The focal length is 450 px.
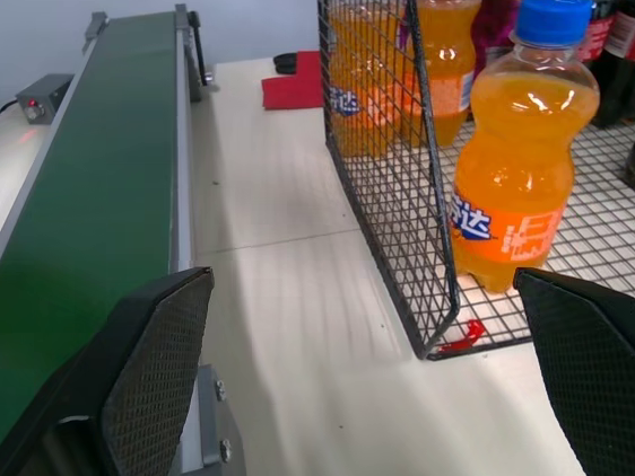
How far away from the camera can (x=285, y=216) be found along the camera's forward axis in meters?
0.353

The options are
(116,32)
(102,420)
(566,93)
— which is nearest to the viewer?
(102,420)

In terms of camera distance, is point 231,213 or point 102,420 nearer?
point 102,420

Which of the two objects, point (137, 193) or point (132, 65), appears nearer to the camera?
point (137, 193)

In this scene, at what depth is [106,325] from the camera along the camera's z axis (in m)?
0.070

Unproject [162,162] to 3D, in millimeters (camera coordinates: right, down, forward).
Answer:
(-96, -47, 279)

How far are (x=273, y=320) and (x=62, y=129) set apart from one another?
0.211 m

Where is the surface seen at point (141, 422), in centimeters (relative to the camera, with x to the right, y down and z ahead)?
(-2.6, 2.7, 6.5)

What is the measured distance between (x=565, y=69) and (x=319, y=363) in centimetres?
18.9

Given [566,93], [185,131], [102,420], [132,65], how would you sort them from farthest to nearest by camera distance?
[132,65] → [185,131] → [566,93] → [102,420]

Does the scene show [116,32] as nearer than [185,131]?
No

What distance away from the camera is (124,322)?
71 millimetres

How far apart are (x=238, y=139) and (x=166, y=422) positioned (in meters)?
0.409

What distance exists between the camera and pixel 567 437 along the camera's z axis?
3.18 inches

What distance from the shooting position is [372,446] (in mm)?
209

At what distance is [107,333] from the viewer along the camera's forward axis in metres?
0.069

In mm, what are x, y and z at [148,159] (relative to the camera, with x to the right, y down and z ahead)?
(-106, -49, 282)

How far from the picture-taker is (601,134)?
1.375 feet

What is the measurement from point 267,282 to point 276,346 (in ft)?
0.176

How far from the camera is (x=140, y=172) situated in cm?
27.1

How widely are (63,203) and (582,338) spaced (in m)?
0.256

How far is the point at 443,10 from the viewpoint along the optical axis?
33.6cm

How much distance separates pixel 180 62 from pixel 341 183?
0.672 ft
